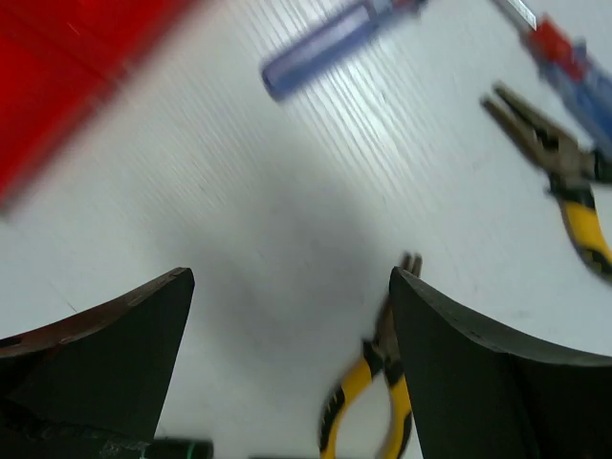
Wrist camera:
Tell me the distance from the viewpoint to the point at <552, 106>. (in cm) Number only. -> 21.6
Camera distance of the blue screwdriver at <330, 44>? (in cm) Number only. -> 20.0
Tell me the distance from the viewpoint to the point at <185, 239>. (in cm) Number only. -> 24.4
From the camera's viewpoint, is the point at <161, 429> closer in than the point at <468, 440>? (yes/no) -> no
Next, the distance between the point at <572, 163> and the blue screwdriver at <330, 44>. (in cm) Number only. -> 15.6
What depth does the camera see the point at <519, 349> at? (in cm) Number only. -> 7.1
